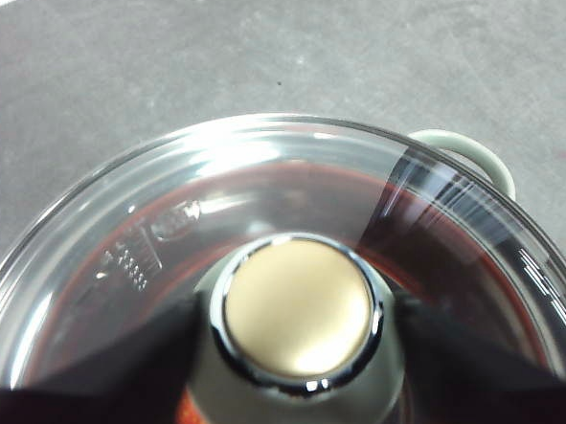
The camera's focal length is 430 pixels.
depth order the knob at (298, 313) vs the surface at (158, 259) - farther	The surface at (158, 259).
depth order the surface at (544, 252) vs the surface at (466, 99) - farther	The surface at (466, 99).
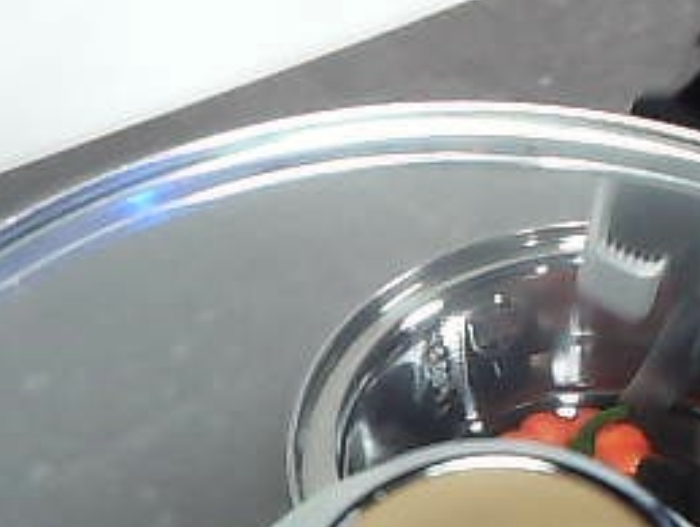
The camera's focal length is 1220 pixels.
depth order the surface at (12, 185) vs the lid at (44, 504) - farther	The surface at (12, 185).
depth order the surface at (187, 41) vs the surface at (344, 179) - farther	The surface at (187, 41).
